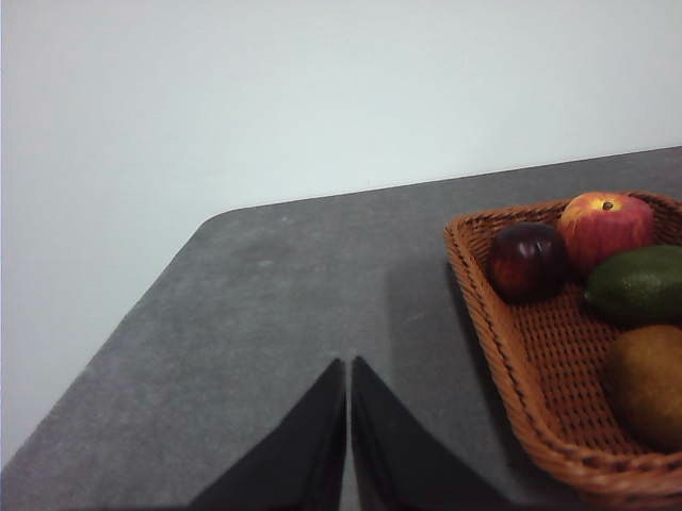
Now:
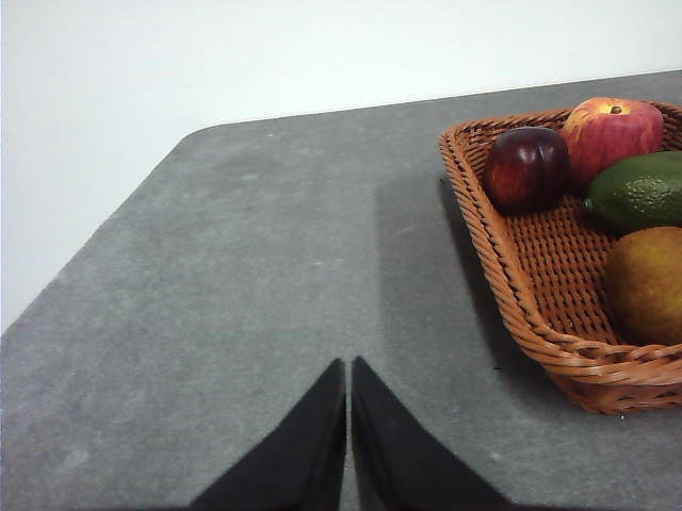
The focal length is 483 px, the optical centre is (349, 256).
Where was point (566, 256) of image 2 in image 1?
[570, 346]
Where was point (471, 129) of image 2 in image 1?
[473, 221]
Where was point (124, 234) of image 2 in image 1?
[147, 325]
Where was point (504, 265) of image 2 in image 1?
[509, 368]
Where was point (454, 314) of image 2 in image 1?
[466, 408]
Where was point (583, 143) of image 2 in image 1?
[579, 237]
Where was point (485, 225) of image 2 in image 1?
[490, 324]
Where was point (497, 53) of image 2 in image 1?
[495, 139]
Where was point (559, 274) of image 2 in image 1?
[565, 365]
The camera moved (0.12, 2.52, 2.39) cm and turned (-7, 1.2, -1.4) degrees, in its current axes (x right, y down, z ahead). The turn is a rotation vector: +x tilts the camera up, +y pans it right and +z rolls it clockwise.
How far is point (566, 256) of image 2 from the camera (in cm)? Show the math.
Same point in image 1: (570, 346)
Lens distortion: small
With the camera's turn undone = (570, 346) rotated by (7, -1.2, 1.4) degrees = (553, 291)
Shift in y = 291 - 256 = 35 px
Pixels from centre = 291 - 256 = 35 px
Depth = (focal length · move down - pixels from centre · move ahead) / shift = (483 · 2.52 - 35 · 2.39) / 35 = (1217.16 - 83.65) / 35 = 1133.51 / 35 = 32.4 cm
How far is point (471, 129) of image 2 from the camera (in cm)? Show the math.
Same point in image 1: (473, 221)
Lens distortion: small
With the camera's turn undone = (473, 221) rotated by (7, -1.2, 1.4) degrees = (466, 164)
Shift in y = 164 - 129 = 35 px
Pixels from centre = 164 - 256 = -92 px
Depth = (focal length · move down - pixels from centre · move ahead) / shift = (483 · 2.52 - (-92) · 2.39) / 35 = (1217.16 - (-219.88)) / 35 = 1437.04 / 35 = 41.1 cm
